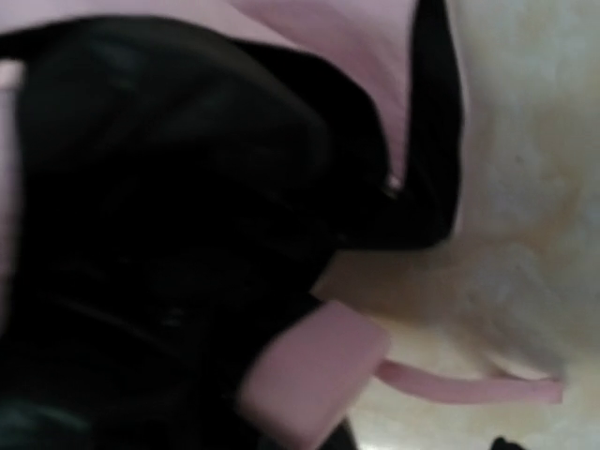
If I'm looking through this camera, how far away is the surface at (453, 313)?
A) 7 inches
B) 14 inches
A
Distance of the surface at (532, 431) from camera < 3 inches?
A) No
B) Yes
A
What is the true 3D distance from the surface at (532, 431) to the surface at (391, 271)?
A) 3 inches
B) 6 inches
A
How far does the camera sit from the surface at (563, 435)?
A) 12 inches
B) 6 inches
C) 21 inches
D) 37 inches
B
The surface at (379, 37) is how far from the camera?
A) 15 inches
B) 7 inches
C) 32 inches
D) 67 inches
B
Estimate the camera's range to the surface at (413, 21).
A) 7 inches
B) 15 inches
A
